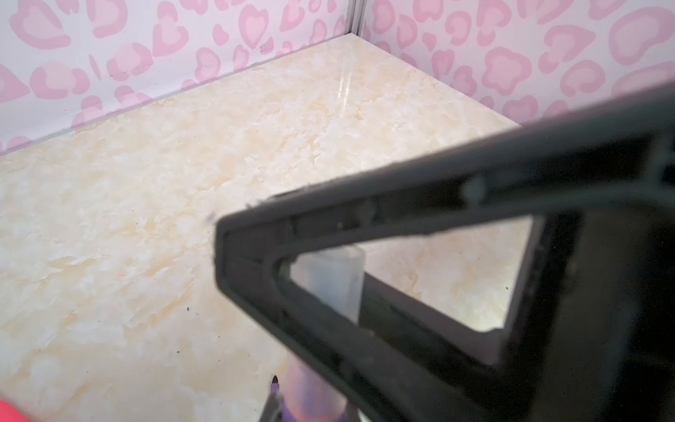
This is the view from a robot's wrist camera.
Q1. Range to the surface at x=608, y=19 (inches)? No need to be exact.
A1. Depth: 22 inches.

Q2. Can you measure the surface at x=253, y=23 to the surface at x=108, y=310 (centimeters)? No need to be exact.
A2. I get 57 centimeters.

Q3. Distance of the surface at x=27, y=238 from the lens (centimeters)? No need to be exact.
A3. Looks like 34 centimeters.

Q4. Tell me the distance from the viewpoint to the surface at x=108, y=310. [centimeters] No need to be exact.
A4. I'd estimate 30 centimeters.

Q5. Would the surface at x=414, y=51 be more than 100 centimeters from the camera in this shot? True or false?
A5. false

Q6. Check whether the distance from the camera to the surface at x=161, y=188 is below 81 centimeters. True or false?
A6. true

